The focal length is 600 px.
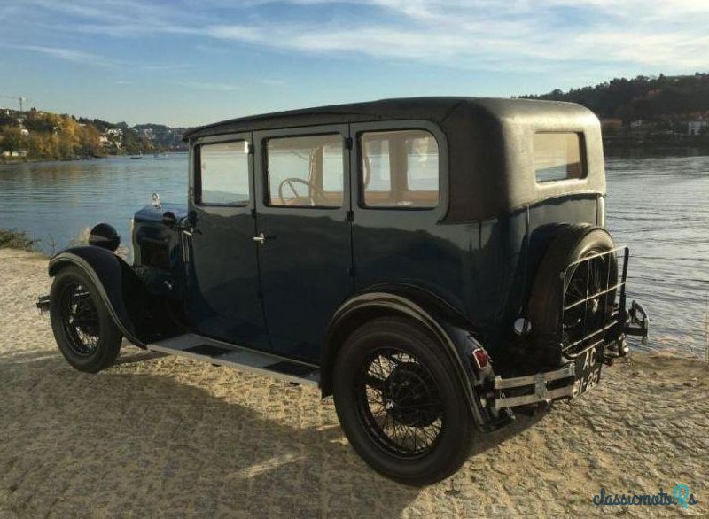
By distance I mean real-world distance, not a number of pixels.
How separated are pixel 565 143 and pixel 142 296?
3614mm

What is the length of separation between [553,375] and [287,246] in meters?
1.94

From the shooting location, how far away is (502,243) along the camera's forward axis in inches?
128

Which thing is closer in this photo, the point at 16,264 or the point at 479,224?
the point at 479,224

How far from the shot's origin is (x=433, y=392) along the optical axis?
3.43 metres

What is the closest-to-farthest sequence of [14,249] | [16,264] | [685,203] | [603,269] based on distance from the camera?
1. [603,269]
2. [16,264]
3. [14,249]
4. [685,203]

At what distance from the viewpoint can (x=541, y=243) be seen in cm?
348

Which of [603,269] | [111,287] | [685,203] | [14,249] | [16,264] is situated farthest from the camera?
[685,203]

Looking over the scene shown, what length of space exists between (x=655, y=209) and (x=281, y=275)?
81.6 feet

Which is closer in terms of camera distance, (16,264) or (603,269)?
(603,269)

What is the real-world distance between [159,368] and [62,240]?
20193 mm

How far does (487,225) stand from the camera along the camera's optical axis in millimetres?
3240

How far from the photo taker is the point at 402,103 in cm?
347

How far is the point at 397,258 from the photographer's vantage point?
359 cm

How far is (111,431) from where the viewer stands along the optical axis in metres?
4.33

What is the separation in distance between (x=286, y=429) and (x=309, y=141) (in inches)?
80.9

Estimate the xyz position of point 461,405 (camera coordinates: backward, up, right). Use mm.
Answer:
(-3193, -782, 573)

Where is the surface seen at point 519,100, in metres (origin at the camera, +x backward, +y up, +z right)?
(-3.61, 0.96, 1.00)

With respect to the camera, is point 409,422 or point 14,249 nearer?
point 409,422

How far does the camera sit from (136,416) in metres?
4.58

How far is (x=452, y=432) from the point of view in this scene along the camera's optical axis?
3.26 metres

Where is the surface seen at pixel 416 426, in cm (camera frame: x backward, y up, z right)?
(-353, -99, 37)

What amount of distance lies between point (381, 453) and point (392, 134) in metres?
1.95
